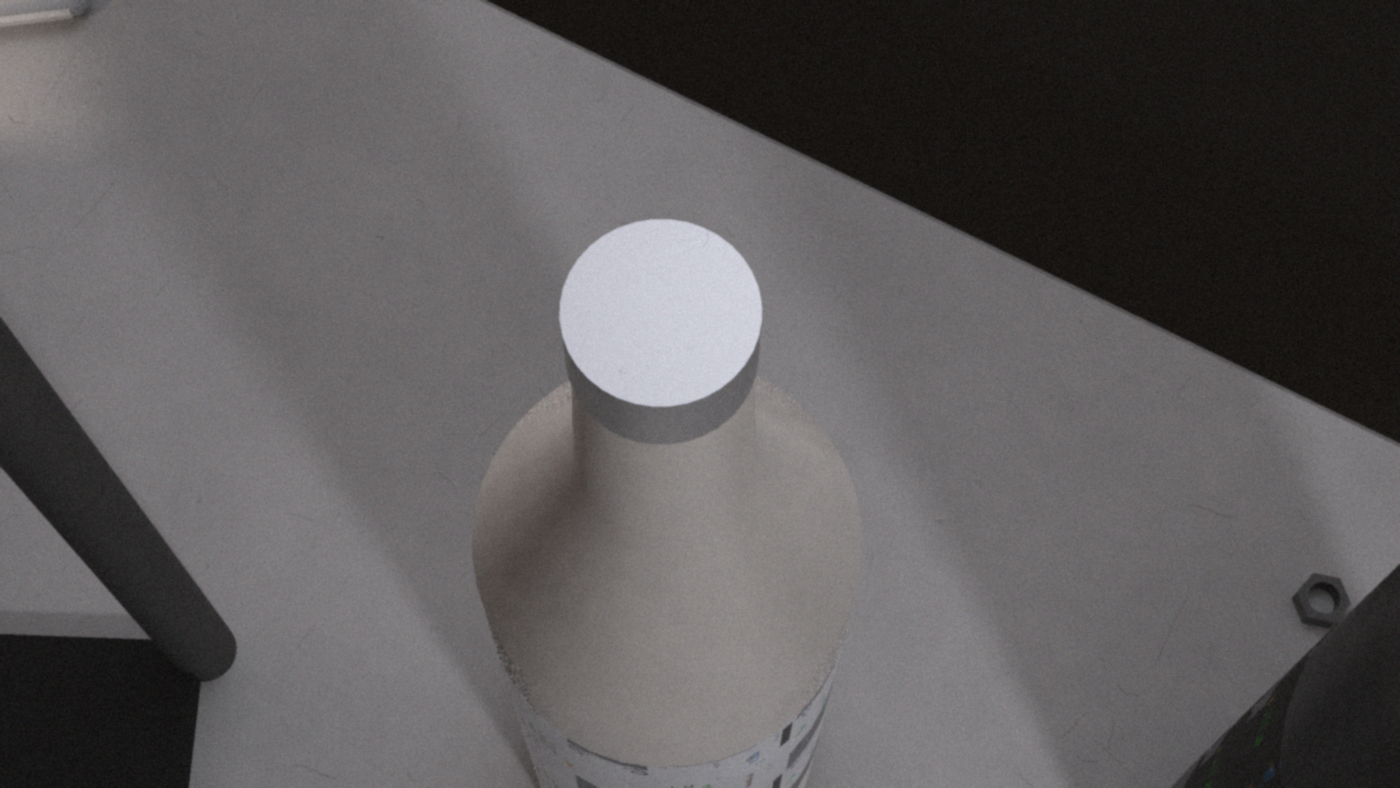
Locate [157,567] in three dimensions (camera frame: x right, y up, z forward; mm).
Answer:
(-127, -41, 542)

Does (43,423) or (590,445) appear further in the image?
(43,423)

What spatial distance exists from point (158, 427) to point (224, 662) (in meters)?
0.07

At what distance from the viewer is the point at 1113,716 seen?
628mm

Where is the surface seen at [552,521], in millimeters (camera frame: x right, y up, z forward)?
(-26, -23, 412)

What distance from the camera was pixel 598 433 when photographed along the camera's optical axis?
0.36 m

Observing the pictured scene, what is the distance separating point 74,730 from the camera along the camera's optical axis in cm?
61.4

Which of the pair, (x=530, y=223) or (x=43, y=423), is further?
(x=530, y=223)

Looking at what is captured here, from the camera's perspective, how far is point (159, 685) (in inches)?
24.36

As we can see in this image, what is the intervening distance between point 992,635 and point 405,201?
0.21m

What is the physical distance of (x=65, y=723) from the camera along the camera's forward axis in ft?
2.02

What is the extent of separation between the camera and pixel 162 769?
0.61 meters

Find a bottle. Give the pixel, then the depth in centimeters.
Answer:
(667, 535), 39.5 centimeters

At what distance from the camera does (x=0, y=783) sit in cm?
60.9

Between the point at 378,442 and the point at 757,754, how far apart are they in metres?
0.21

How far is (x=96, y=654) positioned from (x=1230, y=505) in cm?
31.4

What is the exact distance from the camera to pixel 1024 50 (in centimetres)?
107.5

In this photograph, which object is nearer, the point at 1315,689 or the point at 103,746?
the point at 1315,689
